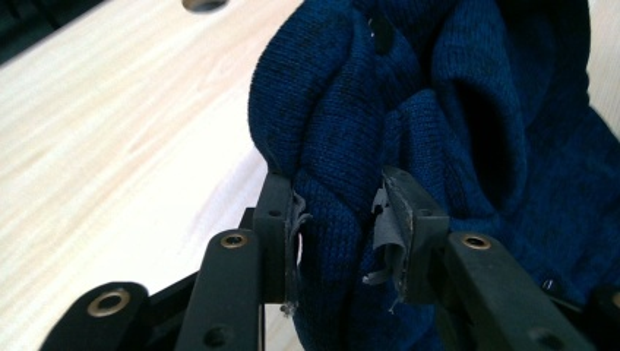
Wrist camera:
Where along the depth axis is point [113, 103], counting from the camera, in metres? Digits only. 0.261
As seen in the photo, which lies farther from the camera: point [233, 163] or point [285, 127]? point [233, 163]
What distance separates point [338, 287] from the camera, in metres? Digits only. 0.086
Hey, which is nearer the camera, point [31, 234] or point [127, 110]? point [31, 234]
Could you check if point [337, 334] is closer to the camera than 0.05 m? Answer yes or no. no
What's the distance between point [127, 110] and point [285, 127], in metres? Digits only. 0.223
